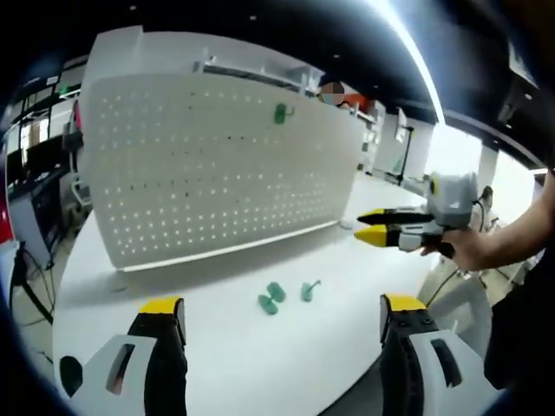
Between the white perforated mounting plate at x=216, y=164 and the white table at x=225, y=347, which is nearer the lens?
(a) the white table
(b) the white perforated mounting plate
Answer: (a) the white table
I'm trying to figure out how much farther back pixel x=267, y=237 is than pixel x=211, y=347. Any idea?
(a) 58 cm
(b) 27 cm
Answer: (b) 27 cm
Seen from the camera, which is farther off, pixel x=381, y=285 or pixel x=128, y=168?
(a) pixel x=381, y=285
(b) pixel x=128, y=168
Answer: (a) pixel x=381, y=285
How far back from the lens is pixel x=286, y=328?
(a) 12 cm
(b) 26 cm
Answer: (b) 26 cm
